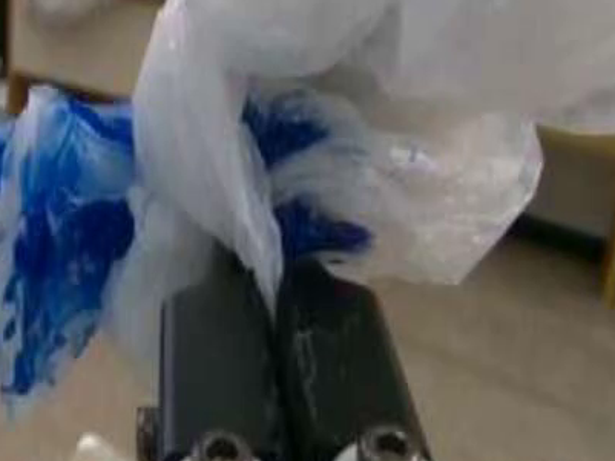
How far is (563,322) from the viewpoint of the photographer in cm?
174.1

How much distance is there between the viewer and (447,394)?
4.560ft

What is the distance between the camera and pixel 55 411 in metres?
1.104

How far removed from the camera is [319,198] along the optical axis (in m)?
0.123

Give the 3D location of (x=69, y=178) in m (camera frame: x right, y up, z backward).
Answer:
(-0.039, 0.006, -0.120)

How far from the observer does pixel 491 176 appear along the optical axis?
0.129 metres

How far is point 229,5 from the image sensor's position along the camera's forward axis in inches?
4.30

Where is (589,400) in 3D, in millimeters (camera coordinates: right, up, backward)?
(511, -239, -1468)

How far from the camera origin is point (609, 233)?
2.075 metres

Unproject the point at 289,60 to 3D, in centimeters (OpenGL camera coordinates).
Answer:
(-0.3, 1.8, -11.1)

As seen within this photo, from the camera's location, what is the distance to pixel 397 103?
0.121 m

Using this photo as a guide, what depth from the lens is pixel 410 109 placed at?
0.401ft
